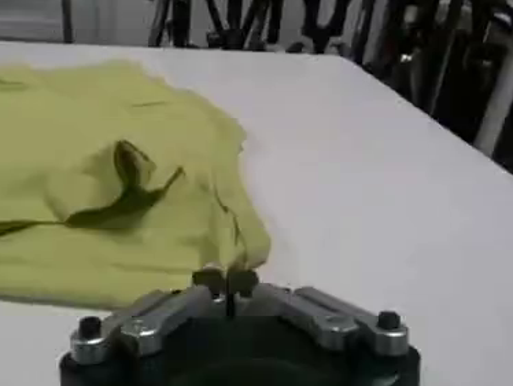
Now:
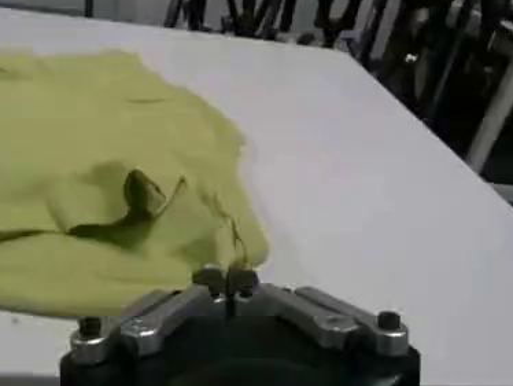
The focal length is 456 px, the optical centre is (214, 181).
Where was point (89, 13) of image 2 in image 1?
[70, 40]
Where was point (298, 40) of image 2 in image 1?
[287, 50]
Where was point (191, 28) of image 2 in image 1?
[177, 46]
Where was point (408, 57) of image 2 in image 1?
[403, 57]
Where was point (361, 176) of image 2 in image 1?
[386, 194]
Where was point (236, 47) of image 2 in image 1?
[227, 61]
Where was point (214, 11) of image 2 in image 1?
[199, 28]
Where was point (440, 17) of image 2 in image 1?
[430, 15]
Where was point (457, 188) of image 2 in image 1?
[497, 199]
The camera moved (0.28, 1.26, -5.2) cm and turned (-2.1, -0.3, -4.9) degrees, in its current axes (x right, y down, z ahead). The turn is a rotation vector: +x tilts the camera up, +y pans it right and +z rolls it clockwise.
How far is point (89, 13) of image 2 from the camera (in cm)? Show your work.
Same point in image 1: (70, 40)
Lens distortion: small
With the camera's turn undone = (70, 40) rotated by (2.1, 0.3, 4.9) degrees = (84, 10)
Disparity in x = 84 − 89 = -5 px, too small to triangulate
Depth by eye ≈ 100.6 cm
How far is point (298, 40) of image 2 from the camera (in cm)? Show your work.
Same point in image 1: (287, 50)
Lens distortion: small
With the camera's turn undone = (287, 50) rotated by (2.1, 0.3, 4.9) degrees = (302, 39)
Disparity in x = 302 − 298 = 4 px, too small to triangulate
Depth by eye ≈ 141.5 cm
